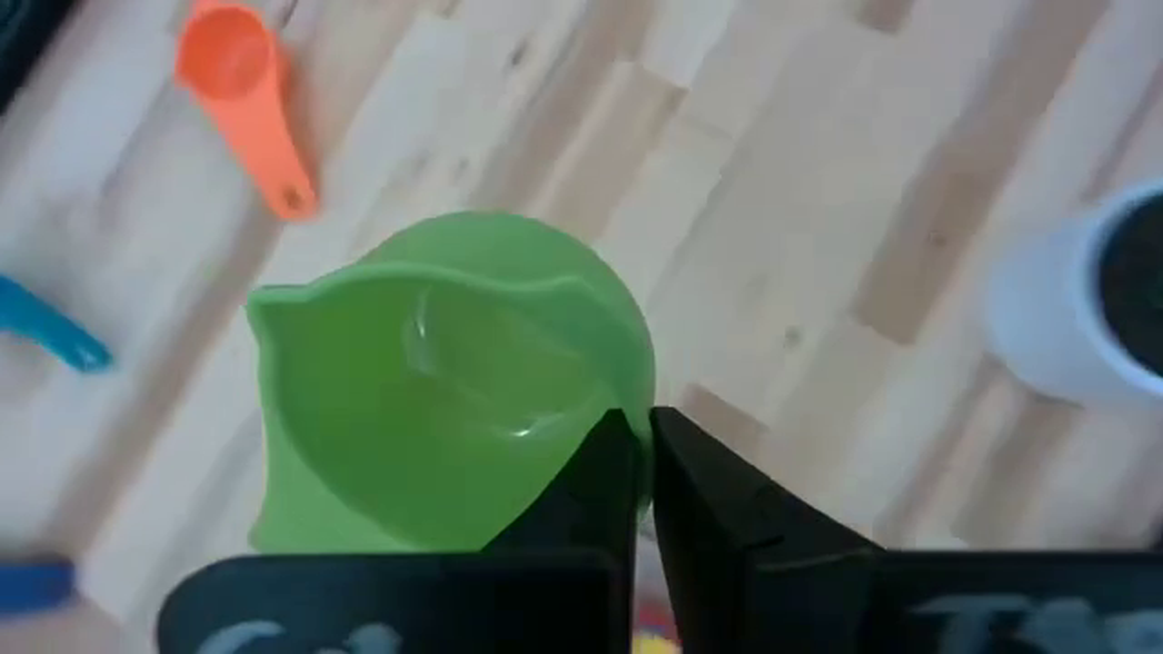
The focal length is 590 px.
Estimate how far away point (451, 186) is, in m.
0.355
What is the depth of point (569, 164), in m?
0.347
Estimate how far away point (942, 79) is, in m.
0.324
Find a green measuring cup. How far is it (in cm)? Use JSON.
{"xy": [449, 356], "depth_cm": 14.2}
